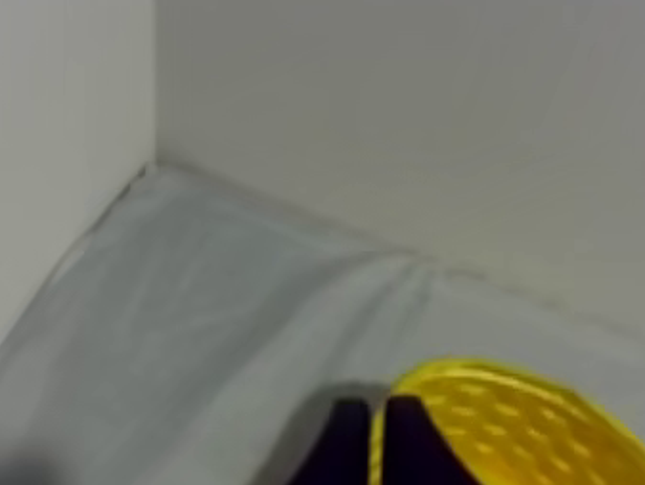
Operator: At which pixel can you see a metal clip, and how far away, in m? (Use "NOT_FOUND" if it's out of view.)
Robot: NOT_FOUND
Operator: Tell me if the basket near (538, 461) is nearer to the camera than 0.21 m. (Use "NOT_FOUND" if it's out of view.)
Robot: nope
